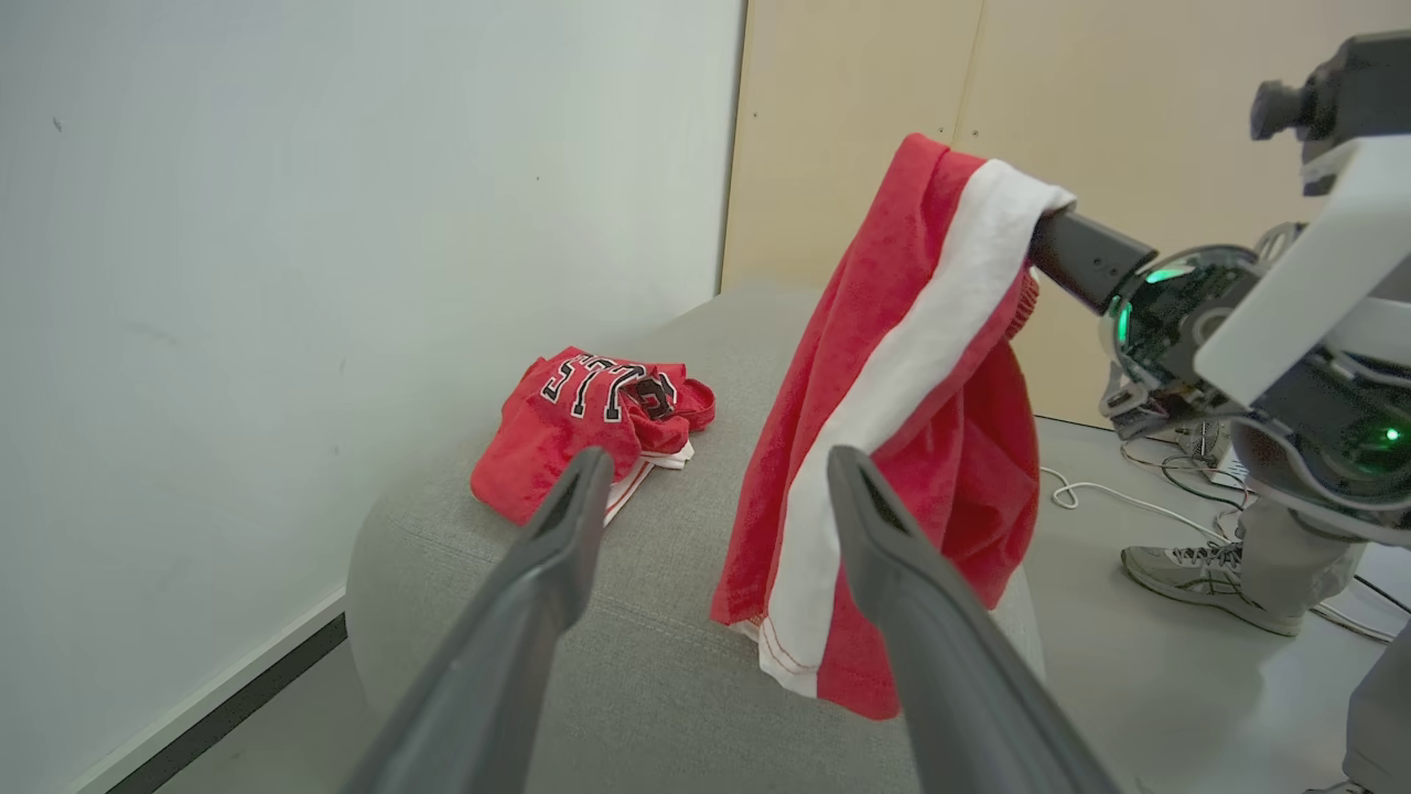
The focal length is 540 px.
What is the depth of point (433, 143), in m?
0.65
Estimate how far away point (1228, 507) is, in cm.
111.3
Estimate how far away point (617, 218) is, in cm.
106.8
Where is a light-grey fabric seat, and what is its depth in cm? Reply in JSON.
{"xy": [668, 718], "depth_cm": 34.7}
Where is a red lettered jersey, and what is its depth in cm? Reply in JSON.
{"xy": [590, 400], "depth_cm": 40.1}
